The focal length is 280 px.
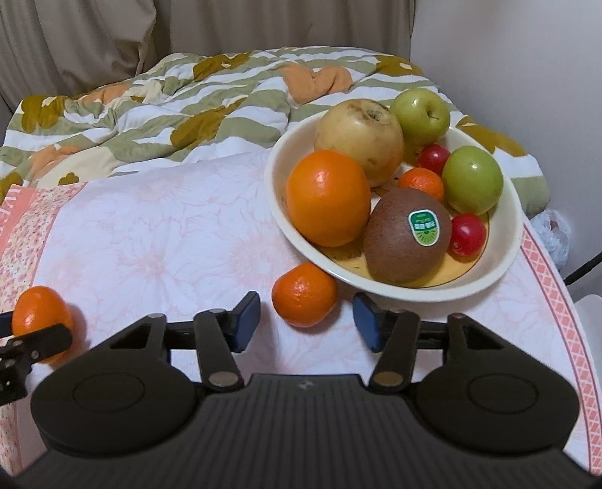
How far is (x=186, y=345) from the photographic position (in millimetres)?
90

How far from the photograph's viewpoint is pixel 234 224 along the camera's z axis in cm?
20.9

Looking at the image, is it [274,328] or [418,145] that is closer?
[274,328]

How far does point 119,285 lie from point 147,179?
12.2cm

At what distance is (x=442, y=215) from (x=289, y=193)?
9.2 centimetres

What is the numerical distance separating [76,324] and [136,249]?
8.2 cm

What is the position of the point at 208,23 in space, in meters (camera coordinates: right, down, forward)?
(-0.428, -0.931, 0.951)

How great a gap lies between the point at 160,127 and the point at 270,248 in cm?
61.2

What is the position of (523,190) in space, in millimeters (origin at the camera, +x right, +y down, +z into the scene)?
(381, -71, 375)

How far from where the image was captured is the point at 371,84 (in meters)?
0.727

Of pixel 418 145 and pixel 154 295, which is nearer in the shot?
pixel 154 295

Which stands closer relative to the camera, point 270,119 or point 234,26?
point 270,119

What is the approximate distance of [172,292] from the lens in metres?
0.176

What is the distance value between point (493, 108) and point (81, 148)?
126.6 cm

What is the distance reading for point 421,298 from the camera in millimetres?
134

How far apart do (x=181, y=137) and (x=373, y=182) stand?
54.5 centimetres

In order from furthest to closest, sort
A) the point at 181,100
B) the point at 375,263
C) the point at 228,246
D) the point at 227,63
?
the point at 227,63
the point at 181,100
the point at 228,246
the point at 375,263

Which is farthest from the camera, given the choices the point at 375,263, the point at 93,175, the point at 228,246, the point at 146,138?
the point at 146,138

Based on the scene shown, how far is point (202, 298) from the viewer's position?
0.174 meters

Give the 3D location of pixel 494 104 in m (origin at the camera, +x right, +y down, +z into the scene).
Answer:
(0.597, -0.400, 0.665)

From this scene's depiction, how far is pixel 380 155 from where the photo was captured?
185mm

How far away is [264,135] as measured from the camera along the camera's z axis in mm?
551

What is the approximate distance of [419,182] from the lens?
0.184 metres
